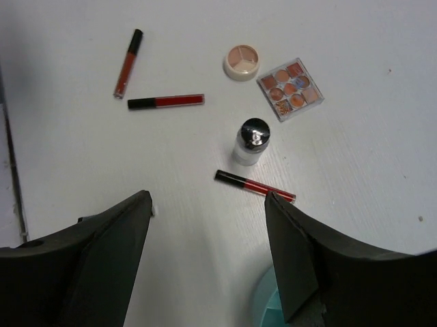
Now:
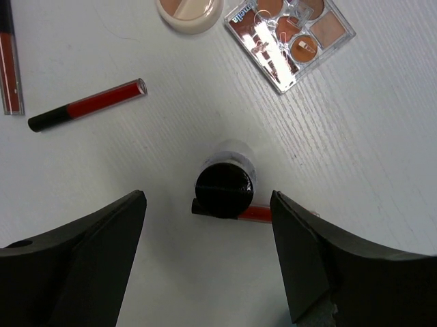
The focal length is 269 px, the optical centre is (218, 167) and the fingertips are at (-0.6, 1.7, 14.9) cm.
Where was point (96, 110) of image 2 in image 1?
[171, 105]
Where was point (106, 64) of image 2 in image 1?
[185, 84]
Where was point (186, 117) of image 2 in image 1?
[223, 123]
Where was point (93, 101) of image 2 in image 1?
[172, 99]
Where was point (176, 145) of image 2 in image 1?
[213, 137]
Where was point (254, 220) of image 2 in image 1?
[254, 191]
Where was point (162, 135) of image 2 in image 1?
[206, 129]
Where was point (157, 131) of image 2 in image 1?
[204, 126]
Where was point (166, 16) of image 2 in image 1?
[228, 66]
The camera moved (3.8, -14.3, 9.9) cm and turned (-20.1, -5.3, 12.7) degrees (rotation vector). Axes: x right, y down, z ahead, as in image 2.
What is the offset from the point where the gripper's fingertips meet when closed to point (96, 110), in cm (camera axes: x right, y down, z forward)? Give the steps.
Match in image 1: (171, 105)
Lens distortion: small
Corrected for the turn = (171, 105) rotated by (20.1, 5.3, -12.7) degrees = (166, 6)
Parallax in y = 6 − 110 = -104 px
Pixels from centre = 6 − 167 = -161 px
Depth = (focal length × move down − pixels from centre × move ahead) ÷ parallax = (269 × (-14.3) − (-161) × 9.9) ÷ (-104) = (-3846.7 − (-1593.9)) ÷ (-104) = -2252.8 ÷ (-104) = 21.7 cm
Right of the camera ≈ -10.0 cm
Down from the camera ≈ -4.7 cm
Offset = (right, down, depth) − fingertips = (-10.0, -4.7, 21.7) − (-0.6, 1.7, 14.9) = (-9.4, -6.4, 6.8) cm
If I closed now, would that point be between the fingertips? no
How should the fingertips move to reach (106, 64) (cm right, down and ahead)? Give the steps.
Match in image 1: (185, 84)
Lens distortion: small
Corrected for the turn = (185, 84) rotated by (20.1, 5.3, -12.7) degrees = (174, -26)
Parallax in y = -26 − 64 = -90 px
Pixels from centre = -26 − 167 = -193 px
Depth = (focal length × move down − pixels from centre × move ahead) ÷ parallax = (269 × (-14.3) − (-193) × 9.9) ÷ (-90) = (-3846.7 − (-1910.7)) ÷ (-90) = -1936 ÷ (-90) = 21.5 cm
Right of the camera ≈ -9.1 cm
Down from the camera ≈ -8.4 cm
Offset = (right, down, depth) − fingertips = (-9.1, -8.4, 21.5) − (-0.6, 1.7, 14.9) = (-8.5, -10.1, 6.6) cm
If I closed now, would that point be between the fingertips? no
